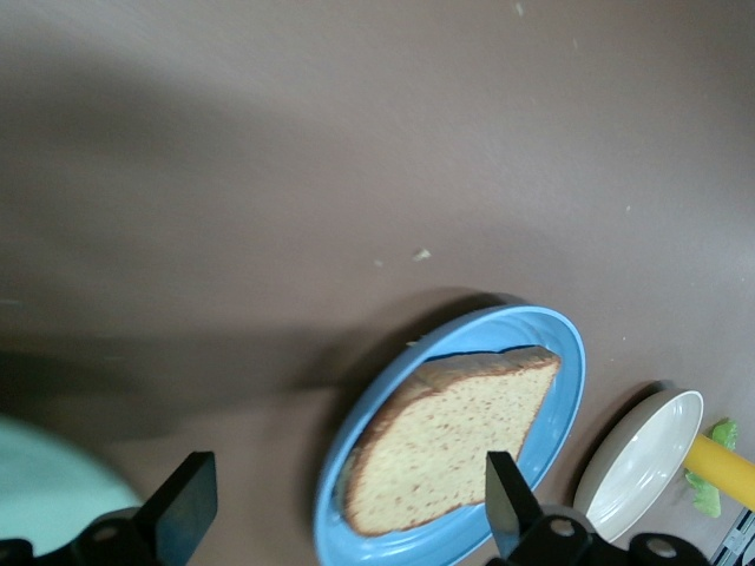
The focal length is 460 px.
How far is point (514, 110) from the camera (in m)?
0.215
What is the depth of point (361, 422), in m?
0.201
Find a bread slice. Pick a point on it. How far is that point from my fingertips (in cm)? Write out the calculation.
Where the fingertips would meet: at (352, 460), depth ≈ 16.4 cm
Bread slice: at (415, 466), depth ≈ 24.8 cm
Forward = object depth - fingertip depth = 24.8 - 16.4 = 8.4 cm
Right of the fingertips ≈ 2.9 cm
Down from the fingertips ≈ 3.5 cm
Total distance = √(forward² + right² + down²) = √(8.4² + 2.9² + 3.5²) = 9.6 cm
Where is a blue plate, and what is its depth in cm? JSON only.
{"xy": [439, 543], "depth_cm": 31.0}
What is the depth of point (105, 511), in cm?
16.2
